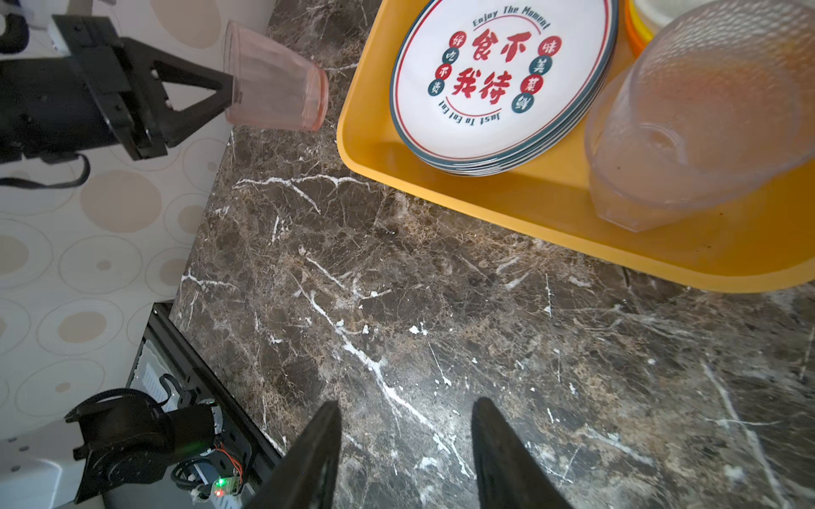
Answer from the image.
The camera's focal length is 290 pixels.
> position of the translucent pink cup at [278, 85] wrt camera, x right, y down, z forward, units centimeters?
-11.9, -14.3, 26.2
